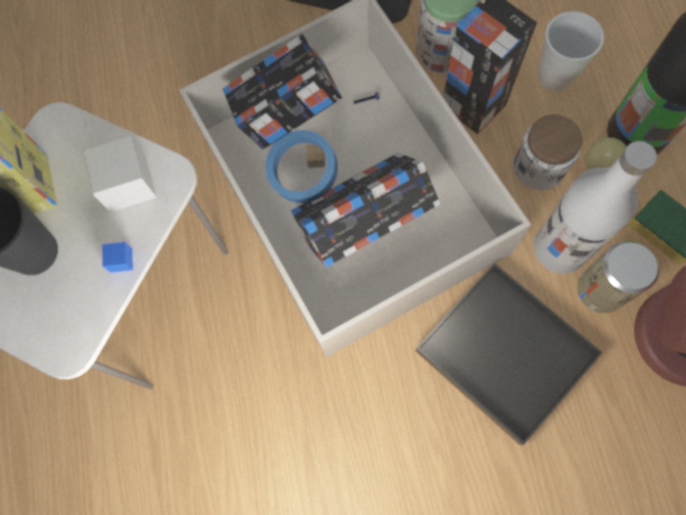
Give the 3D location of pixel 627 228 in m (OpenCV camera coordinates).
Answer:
(0.399, -0.041, 0.997)

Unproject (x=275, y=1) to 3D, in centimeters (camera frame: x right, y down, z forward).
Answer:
(-11.0, -41.3, 112.9)

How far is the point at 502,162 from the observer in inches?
40.67

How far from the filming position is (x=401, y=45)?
0.96 m

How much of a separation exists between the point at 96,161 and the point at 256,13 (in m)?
0.52

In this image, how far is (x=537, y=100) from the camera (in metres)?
1.06

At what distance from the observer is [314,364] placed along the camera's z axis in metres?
0.96

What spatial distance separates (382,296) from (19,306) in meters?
0.47

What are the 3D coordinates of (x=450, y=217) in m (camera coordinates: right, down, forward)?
(0.154, -0.058, 1.009)

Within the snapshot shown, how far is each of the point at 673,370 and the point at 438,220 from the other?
0.36m

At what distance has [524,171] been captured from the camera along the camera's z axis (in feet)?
3.23

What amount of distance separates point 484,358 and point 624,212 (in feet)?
0.90

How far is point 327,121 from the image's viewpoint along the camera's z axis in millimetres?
1060

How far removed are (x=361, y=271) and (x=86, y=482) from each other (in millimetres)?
467

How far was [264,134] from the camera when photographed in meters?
0.94

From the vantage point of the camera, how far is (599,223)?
799 millimetres

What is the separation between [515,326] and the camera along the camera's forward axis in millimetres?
960

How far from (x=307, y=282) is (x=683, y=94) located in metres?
0.53
